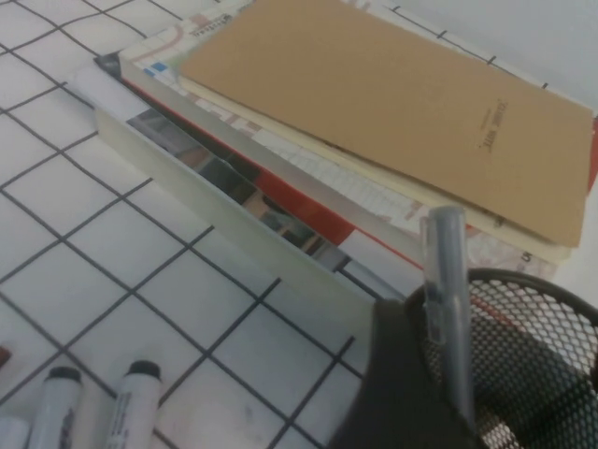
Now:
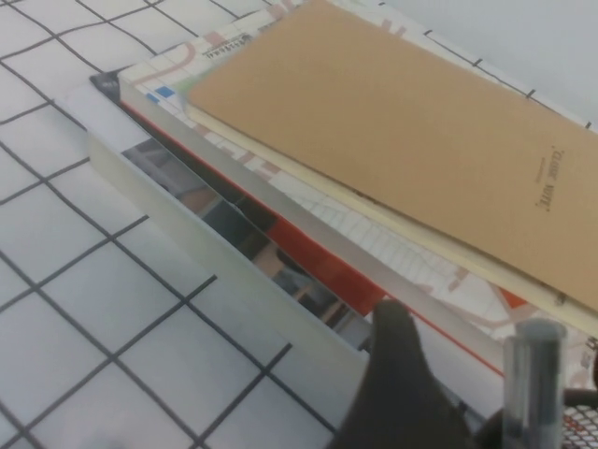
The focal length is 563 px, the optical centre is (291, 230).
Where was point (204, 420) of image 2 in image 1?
[210, 338]
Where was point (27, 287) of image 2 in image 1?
[55, 239]
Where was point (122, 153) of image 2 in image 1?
[127, 122]
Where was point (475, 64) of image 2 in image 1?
[440, 35]
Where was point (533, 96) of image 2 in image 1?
[494, 62]
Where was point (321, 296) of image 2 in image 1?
[301, 232]
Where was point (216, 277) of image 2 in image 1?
[213, 227]
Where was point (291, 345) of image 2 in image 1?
[280, 279]
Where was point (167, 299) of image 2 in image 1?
[173, 246]
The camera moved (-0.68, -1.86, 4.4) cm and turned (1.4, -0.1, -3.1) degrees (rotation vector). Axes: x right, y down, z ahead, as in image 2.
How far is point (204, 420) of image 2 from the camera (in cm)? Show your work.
Same point in image 1: (210, 338)
Lens distortion: small
Corrected for the turn = (210, 338) rotated by (-1.4, 0.1, 3.1) degrees = (204, 348)
Disparity in y = 348 - 420 = -72 px
Pixels from centre = 348 - 230 = 118 px
Depth = (focal length * move down - pixels from centre * move ahead) / disparity = (563 * (-1.86) - 118 * 4.4) / (-72) = (-1047.18 - 519.2) / (-72) = -1566.38 / (-72) = 21.8 cm
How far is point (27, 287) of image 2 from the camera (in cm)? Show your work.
Same point in image 1: (55, 239)
Lens distortion: small
Corrected for the turn = (55, 239) rotated by (-1.4, 0.1, 3.1) degrees = (56, 240)
Disparity in y = 240 - 287 = -47 px
Pixels from centre = 240 - 230 = 10 px
Depth = (focal length * move down - pixels from centre * move ahead) / disparity = (563 * (-1.86) - 10 * 4.4) / (-47) = (-1047.18 - 44) / (-47) = -1091.18 / (-47) = 23.2 cm
